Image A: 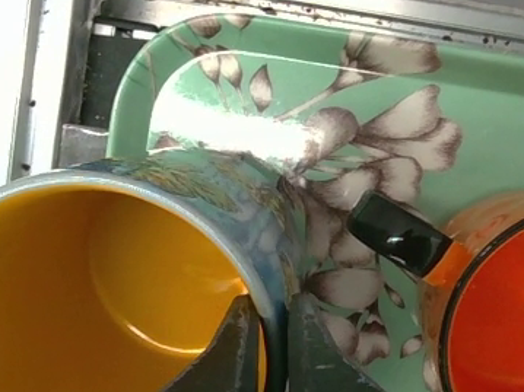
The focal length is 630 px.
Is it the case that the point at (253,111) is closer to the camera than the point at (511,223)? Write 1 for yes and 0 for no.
0
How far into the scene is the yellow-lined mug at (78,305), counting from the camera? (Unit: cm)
17.7
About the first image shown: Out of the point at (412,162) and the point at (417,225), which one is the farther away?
point at (412,162)
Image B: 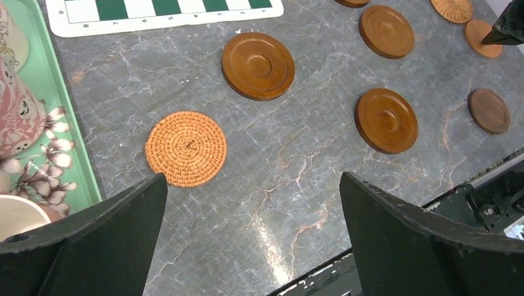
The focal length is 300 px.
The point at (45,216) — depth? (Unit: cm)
22.6
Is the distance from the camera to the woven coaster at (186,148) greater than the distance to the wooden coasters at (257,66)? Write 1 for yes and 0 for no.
0
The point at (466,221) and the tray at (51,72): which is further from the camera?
point at (466,221)
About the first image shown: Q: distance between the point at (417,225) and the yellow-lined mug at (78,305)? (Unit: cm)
10.0
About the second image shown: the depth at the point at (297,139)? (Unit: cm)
42.7
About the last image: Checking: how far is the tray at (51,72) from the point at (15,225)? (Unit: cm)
19.0
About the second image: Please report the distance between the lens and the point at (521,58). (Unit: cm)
64.1
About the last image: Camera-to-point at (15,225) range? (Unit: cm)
25.8
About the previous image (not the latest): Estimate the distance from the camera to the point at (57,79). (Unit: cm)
27.0
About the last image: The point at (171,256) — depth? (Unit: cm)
33.7
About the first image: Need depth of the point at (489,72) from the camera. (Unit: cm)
24.0
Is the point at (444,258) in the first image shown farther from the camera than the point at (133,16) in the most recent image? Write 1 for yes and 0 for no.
0
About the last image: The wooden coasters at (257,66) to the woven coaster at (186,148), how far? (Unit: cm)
16.3
